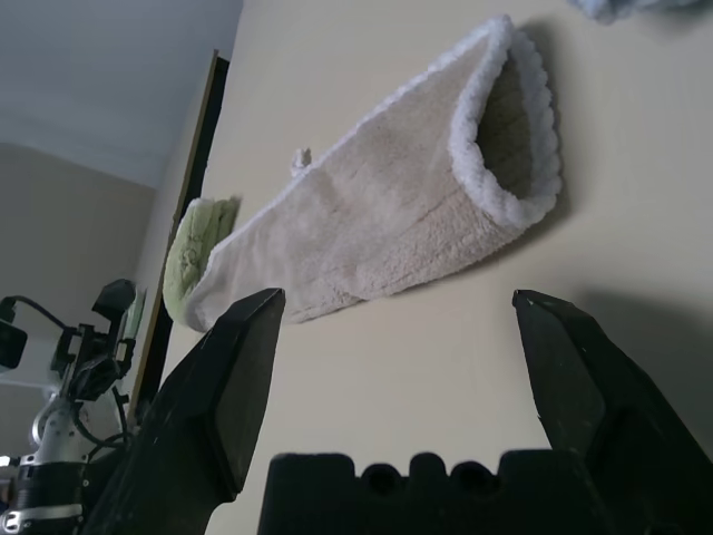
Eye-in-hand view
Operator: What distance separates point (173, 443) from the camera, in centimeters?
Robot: Roughly 7.1 cm
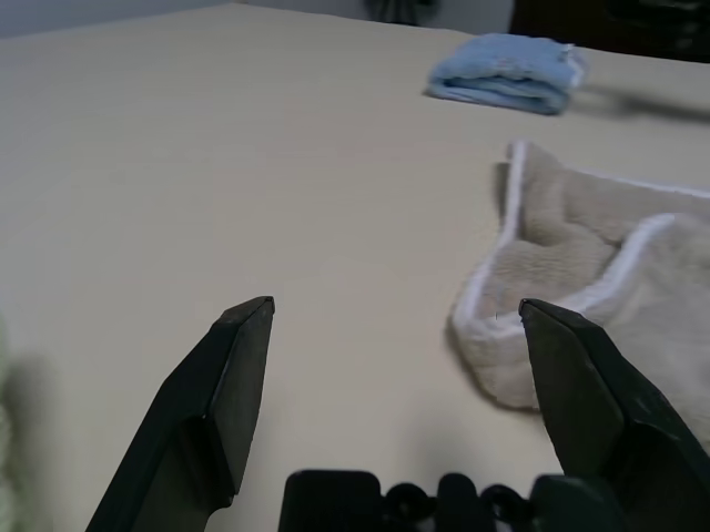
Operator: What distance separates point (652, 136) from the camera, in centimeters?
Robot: Roughly 42.0 cm
